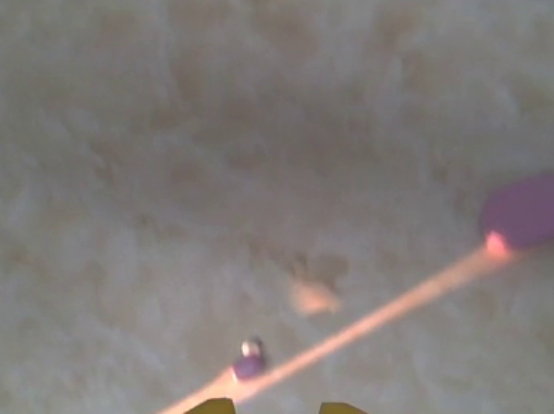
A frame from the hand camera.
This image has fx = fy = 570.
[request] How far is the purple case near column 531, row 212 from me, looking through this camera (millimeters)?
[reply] Roughly 355 mm.
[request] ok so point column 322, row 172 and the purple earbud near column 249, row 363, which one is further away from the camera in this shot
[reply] It's point column 322, row 172.
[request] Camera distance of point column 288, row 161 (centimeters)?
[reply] 44.3 cm, roughly.
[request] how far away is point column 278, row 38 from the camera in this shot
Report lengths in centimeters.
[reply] About 49.8 cm.
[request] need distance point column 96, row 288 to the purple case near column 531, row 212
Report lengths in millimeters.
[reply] About 314 mm, straight-line.
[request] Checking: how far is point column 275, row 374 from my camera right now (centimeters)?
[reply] Roughly 37.7 cm.
